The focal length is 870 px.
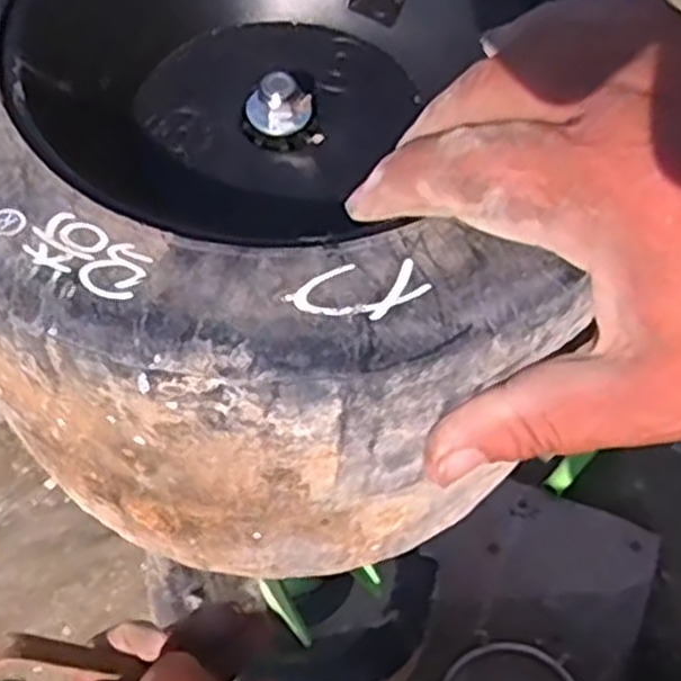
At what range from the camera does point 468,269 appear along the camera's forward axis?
21.9 cm

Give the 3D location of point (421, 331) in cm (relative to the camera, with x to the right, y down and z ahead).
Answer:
(1.9, -0.2, 21.0)

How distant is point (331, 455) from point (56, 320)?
0.262ft

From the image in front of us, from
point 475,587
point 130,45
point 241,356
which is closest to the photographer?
point 241,356

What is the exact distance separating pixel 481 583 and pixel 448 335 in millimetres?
699

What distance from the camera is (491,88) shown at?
226mm

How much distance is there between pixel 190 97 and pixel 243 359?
13.6cm

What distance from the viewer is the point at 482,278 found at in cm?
21.8

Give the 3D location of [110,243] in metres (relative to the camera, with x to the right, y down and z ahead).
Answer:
(-0.058, -0.024, 0.221)

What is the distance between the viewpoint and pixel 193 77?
1.021 ft

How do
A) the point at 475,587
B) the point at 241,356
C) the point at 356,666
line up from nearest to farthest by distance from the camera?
the point at 241,356
the point at 356,666
the point at 475,587

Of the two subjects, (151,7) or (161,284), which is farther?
(151,7)

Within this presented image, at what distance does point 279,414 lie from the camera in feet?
0.705

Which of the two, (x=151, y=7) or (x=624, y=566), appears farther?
(x=624, y=566)

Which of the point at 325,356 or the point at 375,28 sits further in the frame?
the point at 375,28

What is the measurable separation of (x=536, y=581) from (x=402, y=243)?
2.361 ft

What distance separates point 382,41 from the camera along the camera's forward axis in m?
0.322

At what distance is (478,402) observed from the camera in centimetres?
22.7

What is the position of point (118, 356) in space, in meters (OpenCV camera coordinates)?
(-0.052, 0.004, 0.205)

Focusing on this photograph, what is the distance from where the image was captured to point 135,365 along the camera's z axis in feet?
0.673

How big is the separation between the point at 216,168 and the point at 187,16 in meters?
0.066

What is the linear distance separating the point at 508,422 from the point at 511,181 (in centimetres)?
6.1

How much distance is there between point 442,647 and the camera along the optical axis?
0.830 m
